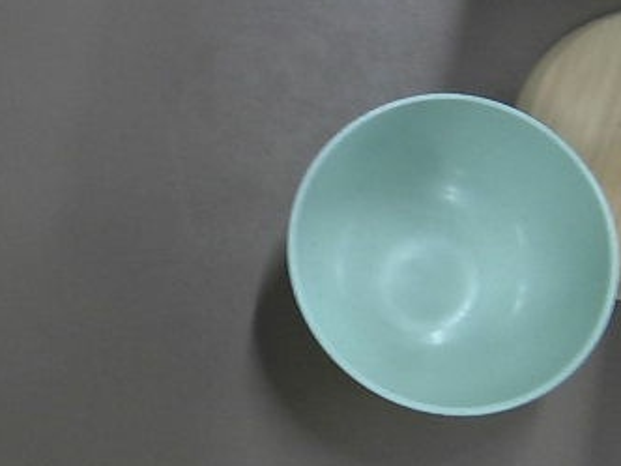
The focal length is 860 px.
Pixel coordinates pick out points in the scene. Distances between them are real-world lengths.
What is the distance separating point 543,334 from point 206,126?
18.1 centimetres

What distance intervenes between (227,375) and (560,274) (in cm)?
15.2

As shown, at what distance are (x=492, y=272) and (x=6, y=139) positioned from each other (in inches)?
9.28

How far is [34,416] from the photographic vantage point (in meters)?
0.38

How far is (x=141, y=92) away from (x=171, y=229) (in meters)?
0.07

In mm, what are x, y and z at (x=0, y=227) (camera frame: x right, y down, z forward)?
(-145, -3, 394)

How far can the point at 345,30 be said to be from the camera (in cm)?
43.8

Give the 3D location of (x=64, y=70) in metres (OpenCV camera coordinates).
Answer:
(-0.120, -0.079, 0.417)

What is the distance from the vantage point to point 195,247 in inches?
15.84

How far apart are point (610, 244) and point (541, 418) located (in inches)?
3.51

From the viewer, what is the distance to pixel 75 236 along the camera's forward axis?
15.64 inches

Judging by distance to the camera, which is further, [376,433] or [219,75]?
[219,75]

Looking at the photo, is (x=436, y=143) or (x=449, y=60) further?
(x=449, y=60)

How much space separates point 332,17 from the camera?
0.44 m

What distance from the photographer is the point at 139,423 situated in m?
0.38

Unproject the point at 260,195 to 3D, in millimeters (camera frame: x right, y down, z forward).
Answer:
(-24, -18, 412)

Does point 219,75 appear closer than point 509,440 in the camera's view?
No

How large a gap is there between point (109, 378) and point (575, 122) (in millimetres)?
250

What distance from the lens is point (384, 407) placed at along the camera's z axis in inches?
15.50

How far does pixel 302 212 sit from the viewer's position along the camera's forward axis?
35.5 cm

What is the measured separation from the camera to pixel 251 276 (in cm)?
40.2
